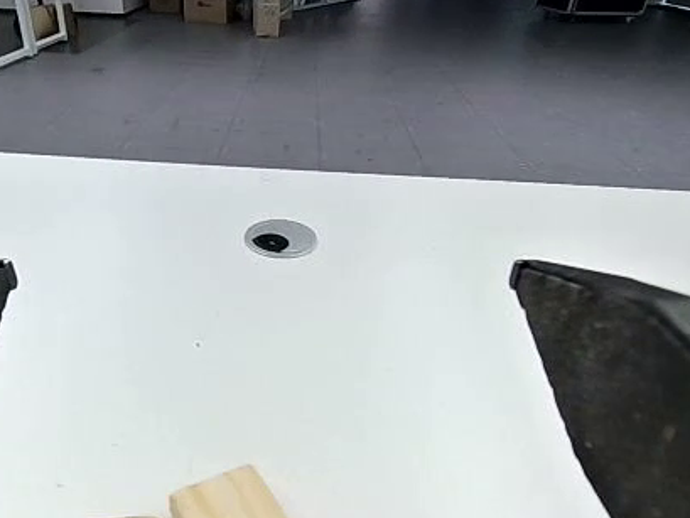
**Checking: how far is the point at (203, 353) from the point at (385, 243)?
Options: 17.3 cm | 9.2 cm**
17.3 cm

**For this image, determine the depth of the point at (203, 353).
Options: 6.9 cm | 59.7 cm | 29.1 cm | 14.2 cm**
29.1 cm

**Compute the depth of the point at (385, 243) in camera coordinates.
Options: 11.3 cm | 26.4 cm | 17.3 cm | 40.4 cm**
40.4 cm

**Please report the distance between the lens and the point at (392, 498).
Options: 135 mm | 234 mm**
234 mm

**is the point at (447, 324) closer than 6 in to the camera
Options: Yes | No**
No

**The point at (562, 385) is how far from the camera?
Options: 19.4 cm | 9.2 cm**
9.2 cm

